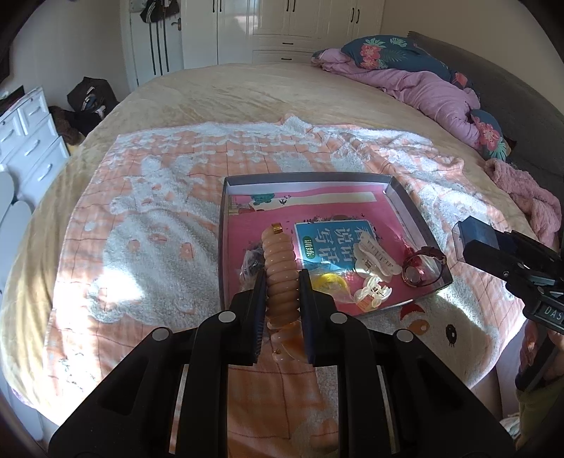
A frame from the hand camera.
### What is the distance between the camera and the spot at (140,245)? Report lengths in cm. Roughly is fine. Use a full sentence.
From where the picture was taken, the spot at (140,245) is about 27 centimeters away.

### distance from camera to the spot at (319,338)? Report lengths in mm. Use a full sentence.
The z-distance from the camera to the spot at (319,338) is 71 millimeters.

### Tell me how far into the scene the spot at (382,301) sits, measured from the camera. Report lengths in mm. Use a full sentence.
Along the camera's viewing axis, the spot at (382,301) is 221 millimeters out.

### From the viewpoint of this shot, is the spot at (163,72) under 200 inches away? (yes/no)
yes

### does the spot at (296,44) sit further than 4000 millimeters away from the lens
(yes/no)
no

